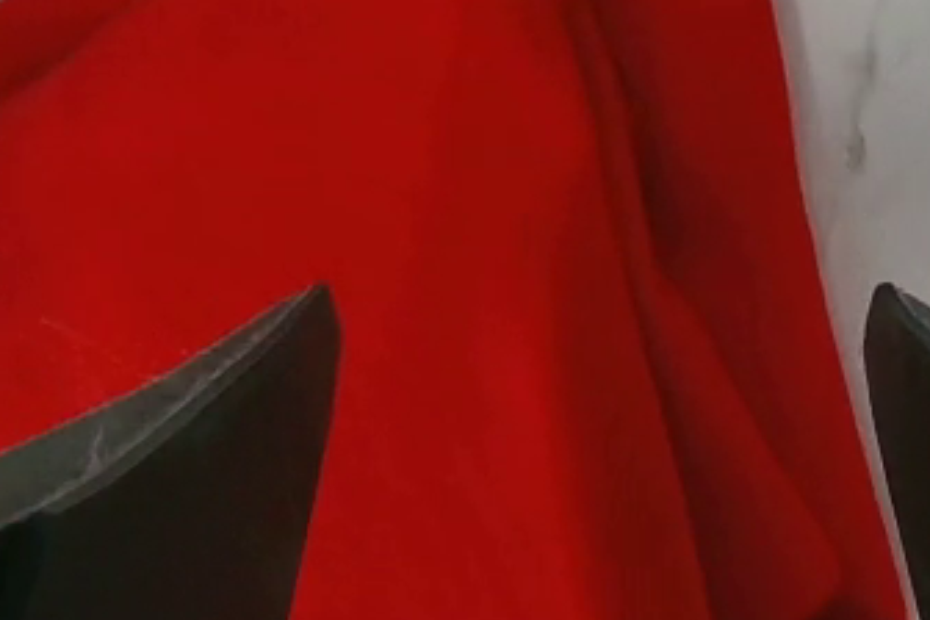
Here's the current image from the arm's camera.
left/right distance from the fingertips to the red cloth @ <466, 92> 2.3 centimetres left
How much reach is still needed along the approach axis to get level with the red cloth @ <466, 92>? around 5.0 centimetres
